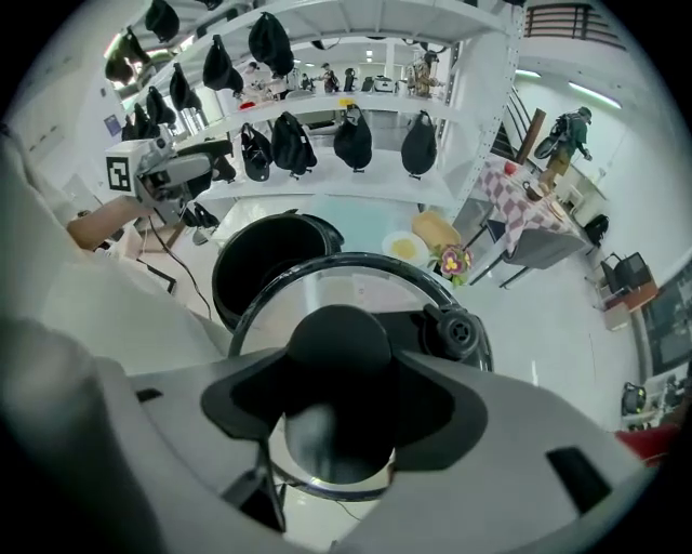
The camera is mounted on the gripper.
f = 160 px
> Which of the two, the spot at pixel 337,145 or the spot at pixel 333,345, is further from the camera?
spot at pixel 337,145
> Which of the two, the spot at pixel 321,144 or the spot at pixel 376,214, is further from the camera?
spot at pixel 321,144
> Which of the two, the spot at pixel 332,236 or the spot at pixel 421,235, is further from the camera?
spot at pixel 421,235
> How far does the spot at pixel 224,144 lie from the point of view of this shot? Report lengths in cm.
18.7
